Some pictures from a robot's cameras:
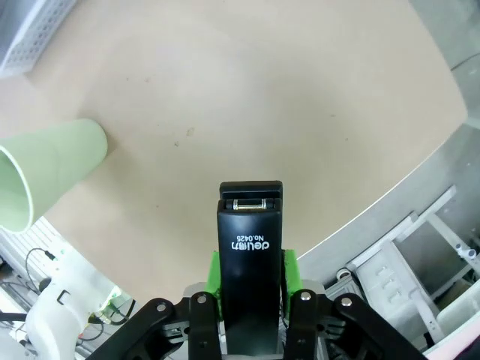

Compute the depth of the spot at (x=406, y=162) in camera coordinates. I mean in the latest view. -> 30.4 centimeters
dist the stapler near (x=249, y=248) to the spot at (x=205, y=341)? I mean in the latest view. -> 4.6 centimeters
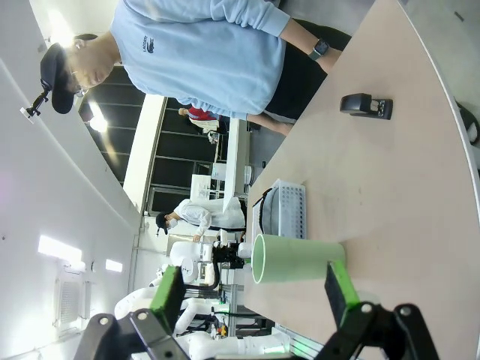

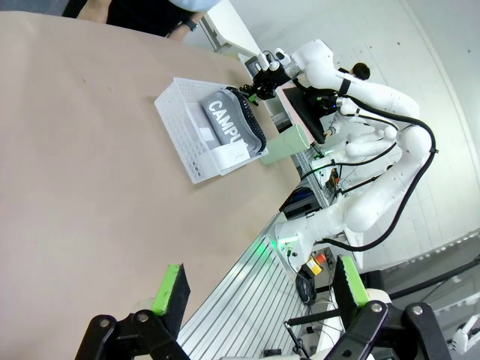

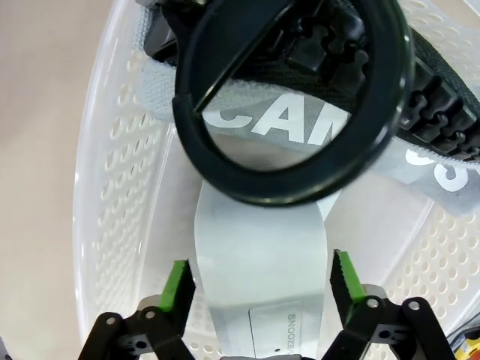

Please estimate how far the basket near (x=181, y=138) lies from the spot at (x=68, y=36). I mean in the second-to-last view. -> 30.7 centimeters
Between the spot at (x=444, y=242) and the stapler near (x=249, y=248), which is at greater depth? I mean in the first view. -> the spot at (x=444, y=242)
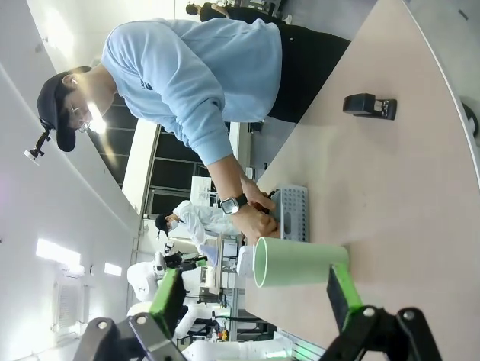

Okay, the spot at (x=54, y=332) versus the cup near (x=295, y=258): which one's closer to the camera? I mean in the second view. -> the cup near (x=295, y=258)
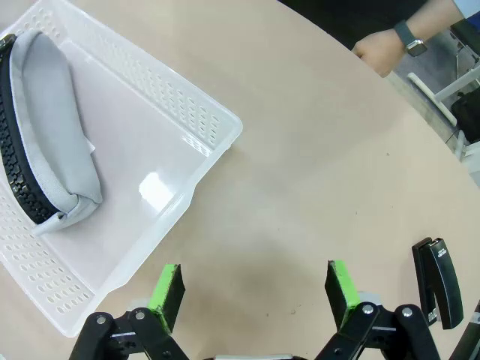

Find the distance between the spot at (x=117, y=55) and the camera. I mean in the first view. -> 27.2 centimeters
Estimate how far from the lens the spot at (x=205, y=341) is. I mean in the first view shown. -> 8.8 centimeters
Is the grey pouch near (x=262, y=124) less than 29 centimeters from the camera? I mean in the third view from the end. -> yep
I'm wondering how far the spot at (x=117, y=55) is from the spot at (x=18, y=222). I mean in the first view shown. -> 21.4 centimeters
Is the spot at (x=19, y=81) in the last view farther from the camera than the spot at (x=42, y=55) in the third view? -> nope
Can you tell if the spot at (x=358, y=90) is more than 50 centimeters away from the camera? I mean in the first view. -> nope
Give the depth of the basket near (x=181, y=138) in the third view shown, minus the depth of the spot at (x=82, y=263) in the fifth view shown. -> -241.1 centimeters
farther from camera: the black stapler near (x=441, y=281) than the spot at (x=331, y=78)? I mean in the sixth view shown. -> nope
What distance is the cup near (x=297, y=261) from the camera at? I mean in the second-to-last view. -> 42.6 centimeters
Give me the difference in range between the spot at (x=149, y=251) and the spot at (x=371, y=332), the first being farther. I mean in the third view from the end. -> 9.5 centimeters
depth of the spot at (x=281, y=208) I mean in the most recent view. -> 26.7 centimeters
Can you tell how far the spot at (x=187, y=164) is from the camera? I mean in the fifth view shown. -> 618.5 centimeters
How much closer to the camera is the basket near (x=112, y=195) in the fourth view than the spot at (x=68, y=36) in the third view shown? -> 27.9 centimeters
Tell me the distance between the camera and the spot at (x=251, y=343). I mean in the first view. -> 13.0 centimeters
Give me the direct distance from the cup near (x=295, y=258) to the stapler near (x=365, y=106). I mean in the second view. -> 26.4 centimeters
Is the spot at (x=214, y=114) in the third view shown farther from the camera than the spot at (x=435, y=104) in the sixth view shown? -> nope
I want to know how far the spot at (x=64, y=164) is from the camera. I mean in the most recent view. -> 20.6 centimeters
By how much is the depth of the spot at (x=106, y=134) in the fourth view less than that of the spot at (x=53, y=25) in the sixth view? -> 15.0 centimeters
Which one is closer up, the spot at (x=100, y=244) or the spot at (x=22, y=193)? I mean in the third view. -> the spot at (x=22, y=193)
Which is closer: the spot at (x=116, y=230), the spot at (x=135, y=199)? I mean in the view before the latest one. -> the spot at (x=116, y=230)
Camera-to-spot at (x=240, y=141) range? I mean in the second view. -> 226.6 centimeters
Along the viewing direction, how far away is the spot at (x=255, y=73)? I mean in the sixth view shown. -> 28.9 centimeters
